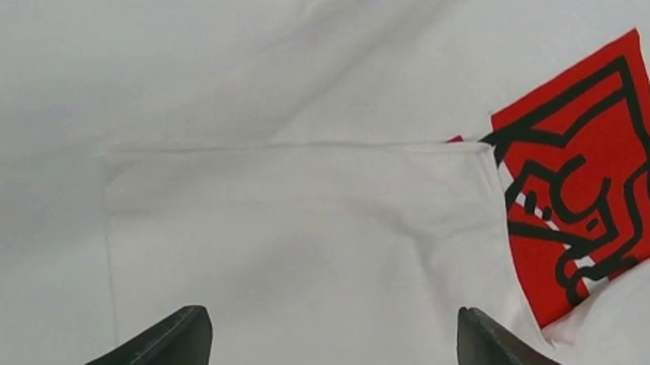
How far across, left or right, is the red logo from the jaws, in cm? Roughly is fine. Just the number. Use signs: + is right.
Answer:
13
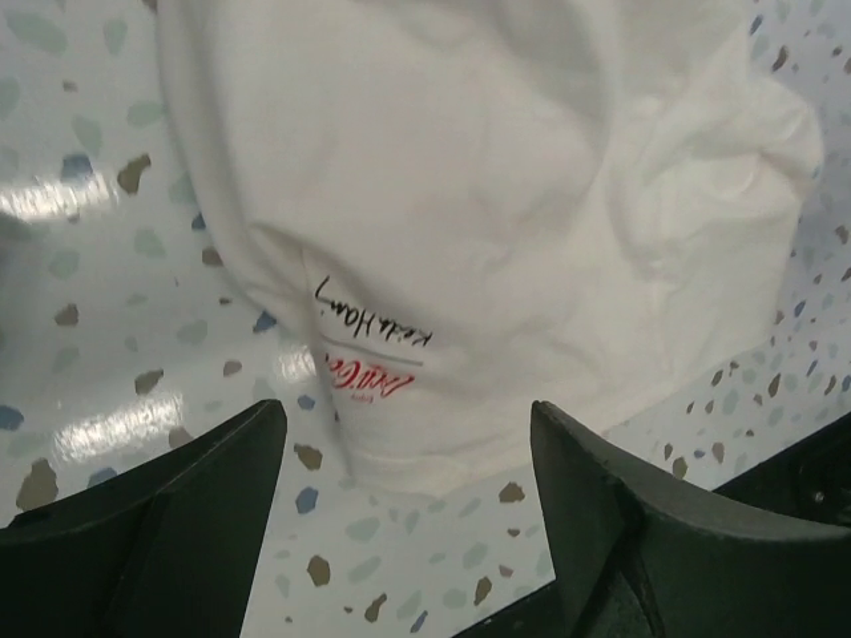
How far across, left or right, is the white cloth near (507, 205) from the jaws, in cm? Roughly is fine. Just the number. Positive means right.
Answer:
5
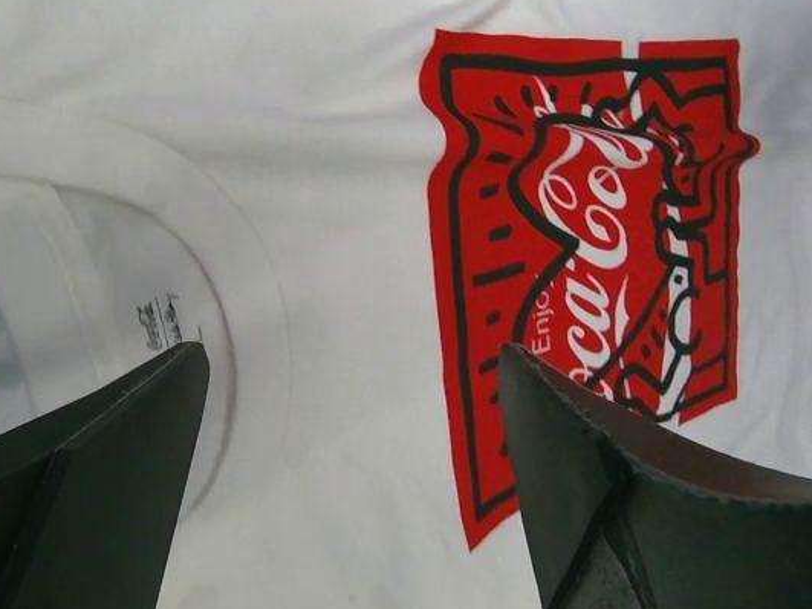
How far across, left or right, is the white cloth near (191, 60) from the jaws, in cm? Roughly is fine. Just the number. Count right as positive.
Answer:
-6
